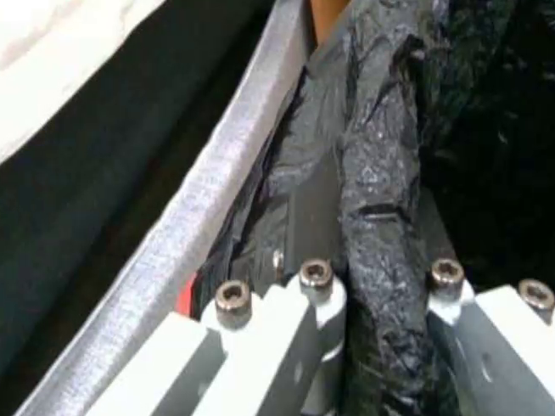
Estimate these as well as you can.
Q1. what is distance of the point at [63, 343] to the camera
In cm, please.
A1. 39 centimeters

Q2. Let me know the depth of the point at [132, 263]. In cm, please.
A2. 42 centimeters

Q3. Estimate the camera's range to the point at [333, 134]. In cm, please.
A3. 12 centimeters

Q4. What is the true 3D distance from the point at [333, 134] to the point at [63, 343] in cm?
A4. 36 centimeters

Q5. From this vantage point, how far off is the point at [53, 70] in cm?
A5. 31 centimeters

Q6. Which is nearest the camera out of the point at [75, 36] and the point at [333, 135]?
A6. The point at [333, 135]

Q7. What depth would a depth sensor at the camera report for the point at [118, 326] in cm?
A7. 38 centimeters

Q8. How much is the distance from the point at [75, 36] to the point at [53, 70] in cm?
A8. 3 centimeters

